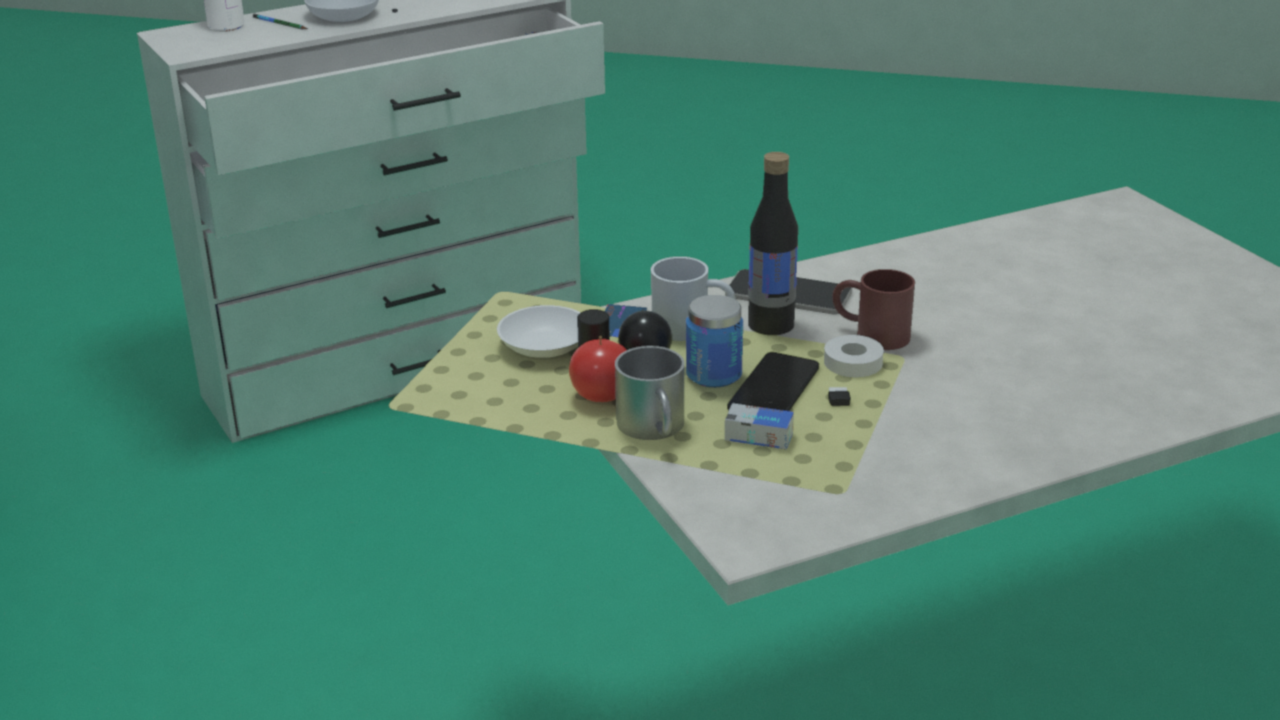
Q1. Work out how far point (877, 279) is from the camera's viewpoint. Round it.
A1. Along the camera's viewing axis, point (877, 279) is 2.0 m out.

Q2. Work out how far the plug at pixel (839, 396) is from the camera's viewpoint. Round it.
A2. Along the camera's viewing axis, the plug at pixel (839, 396) is 1.8 m out.

Q3. Work out how far the mug at pixel (650, 392) is from the camera's viewpoint. Round it.
A3. Along the camera's viewing axis, the mug at pixel (650, 392) is 1.7 m out.

Q4. Work out how far the bowl at pixel (540, 330) is from the camera's viewpoint. Round it.
A4. Along the camera's viewing axis, the bowl at pixel (540, 330) is 2.0 m out.

Q5. Work out how far point (598, 291) is from the camera's viewpoint. Round it.
A5. Along the camera's viewing axis, point (598, 291) is 3.4 m out.

Q6. Work out how far the box at pixel (759, 426) is from the camera's viewpoint. Round it.
A6. Along the camera's viewing axis, the box at pixel (759, 426) is 1.8 m out.

Q7. camera-to-point (234, 446) minus camera-to-point (634, 367)? Round it.
A7. Point (234, 446) sits deeper in the scene than point (634, 367), by 1.1 m.

